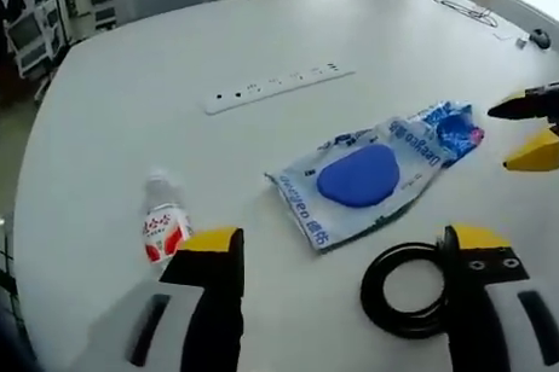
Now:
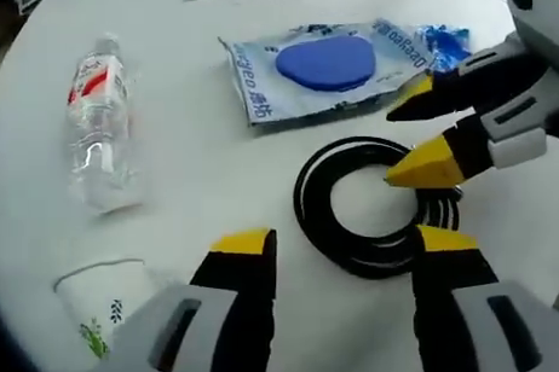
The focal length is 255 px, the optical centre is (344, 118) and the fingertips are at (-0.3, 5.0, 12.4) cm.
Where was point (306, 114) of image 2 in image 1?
[355, 233]
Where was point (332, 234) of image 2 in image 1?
[388, 315]
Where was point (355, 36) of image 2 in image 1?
[376, 144]
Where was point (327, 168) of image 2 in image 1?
[378, 269]
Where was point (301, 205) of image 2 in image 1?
[363, 299]
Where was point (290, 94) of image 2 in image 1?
[338, 217]
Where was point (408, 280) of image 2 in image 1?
[442, 334]
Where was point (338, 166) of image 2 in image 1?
[386, 266]
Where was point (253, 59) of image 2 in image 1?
[299, 188]
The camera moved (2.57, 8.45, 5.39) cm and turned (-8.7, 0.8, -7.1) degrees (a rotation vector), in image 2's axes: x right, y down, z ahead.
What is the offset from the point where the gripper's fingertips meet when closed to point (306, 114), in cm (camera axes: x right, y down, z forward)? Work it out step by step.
In image 1: (355, 233)
Lens distortion: too large to triangulate
Depth by eye ≈ 20.4 cm
Right of the camera = (x − centre x) × depth / focal length = (306 − 344) × 20.4 / 255 = -3.0 cm
Down from the camera = (y − centre y) × depth / focal length = (114 − 118) × 20.4 / 255 = -0.3 cm
Offset = (right, down, depth) − fingertips = (-3.0, -0.3, 20.4) − (-0.3, 5.0, 12.4) = (-2.7, -5.3, 8.0) cm
Is that point where the fingertips would close? no
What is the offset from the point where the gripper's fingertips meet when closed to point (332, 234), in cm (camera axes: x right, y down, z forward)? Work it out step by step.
In image 1: (388, 315)
Lens distortion: too large to triangulate
Depth by eye ≈ 15.6 cm
Right of the camera ≈ -0.8 cm
Down from the camera ≈ 7.6 cm
Offset = (right, down, depth) − fingertips = (-0.8, 7.6, 15.6) − (-0.3, 5.0, 12.4) = (-0.5, 2.6, 3.2) cm
Is that point where the fingertips would close? no
